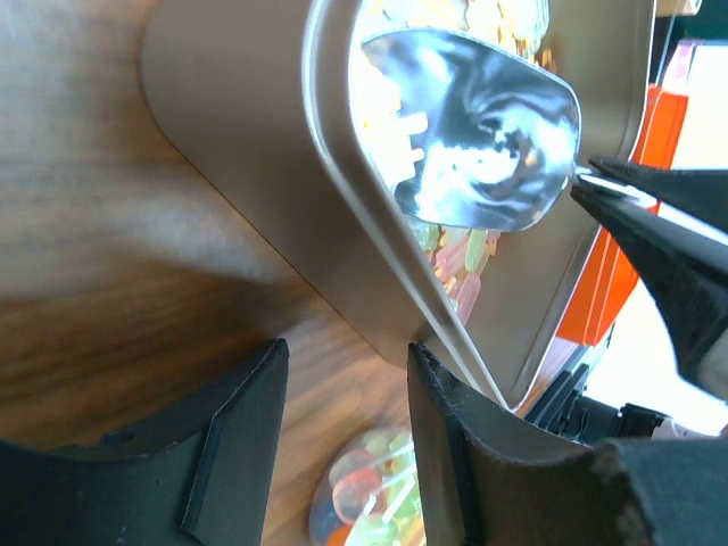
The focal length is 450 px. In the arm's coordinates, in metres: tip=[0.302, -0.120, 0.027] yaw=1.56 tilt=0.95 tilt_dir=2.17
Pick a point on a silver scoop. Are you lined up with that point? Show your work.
Silver scoop: at (498, 142)
Going straight down, the gripper lands at: (304, 330)
Offset right in the image: about 0.054 m
Offset up in the image: about 0.066 m
Image right, in the arm's axes = (cos(yaw), sin(yaw)) = (cos(1.56), sin(1.56)) = (0.011, 1.000)
Image up, in the arm's axes = (-sin(yaw), cos(yaw)) = (-1.000, 0.011)
Move = offset right * image right + offset up * image up = 0.054 * (0.011, 1.000) + 0.066 * (-1.000, 0.011) = (-0.065, 0.055) m
Goal = tip + move = (0.302, -0.120) + (-0.065, 0.055) = (0.237, -0.065) m
Length of the move = sqrt((-0.065)^2 + 0.055^2) = 0.085 m
Lined up (within 0.02 m)? 0.085 >= 0.02, so no
